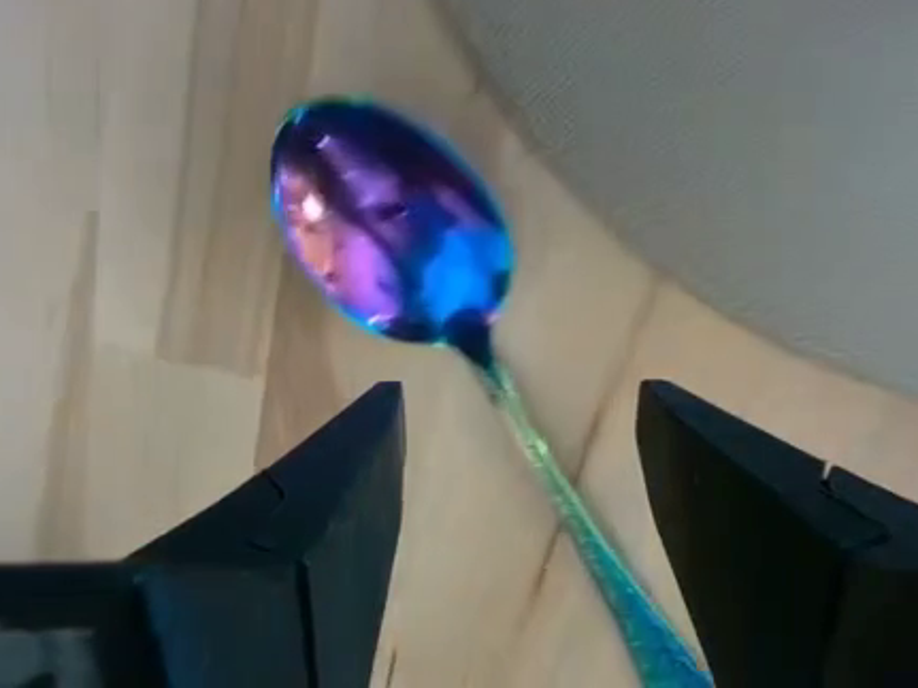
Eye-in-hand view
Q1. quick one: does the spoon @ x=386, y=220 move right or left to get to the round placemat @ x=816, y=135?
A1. right

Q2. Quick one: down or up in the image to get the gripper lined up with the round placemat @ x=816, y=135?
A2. up

